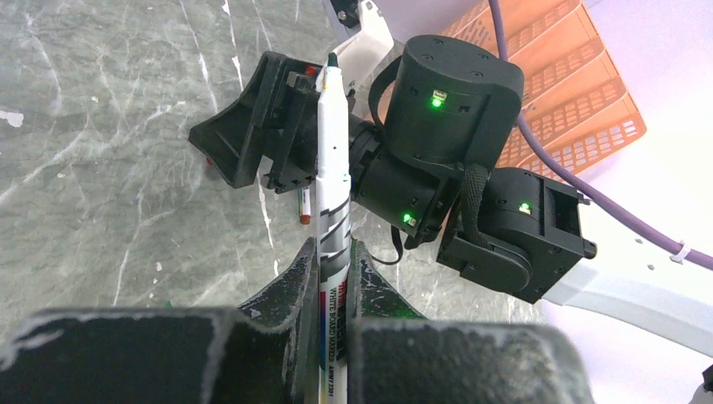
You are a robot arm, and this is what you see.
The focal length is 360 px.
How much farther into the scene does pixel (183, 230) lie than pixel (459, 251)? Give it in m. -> 0.075
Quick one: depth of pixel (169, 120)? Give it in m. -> 0.317
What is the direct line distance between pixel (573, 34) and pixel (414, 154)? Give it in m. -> 0.566
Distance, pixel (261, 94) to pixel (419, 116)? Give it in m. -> 0.110
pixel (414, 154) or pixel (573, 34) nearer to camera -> pixel (414, 154)
